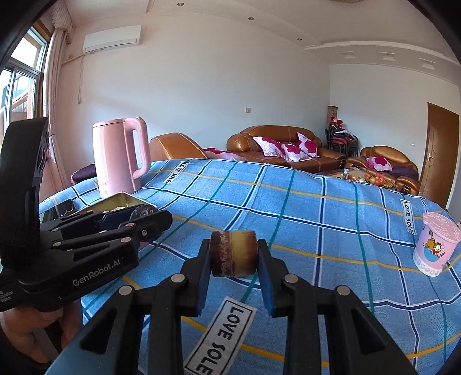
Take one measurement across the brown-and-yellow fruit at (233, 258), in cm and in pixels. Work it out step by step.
True size ≈ 3.1 cm
Opposite edges: (233, 230), (234, 277)
Size in the image = √((234 − 233)² + (277 − 230)²) = 47 px
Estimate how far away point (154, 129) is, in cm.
206.4
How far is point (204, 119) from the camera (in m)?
2.362
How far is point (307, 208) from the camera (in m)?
0.332
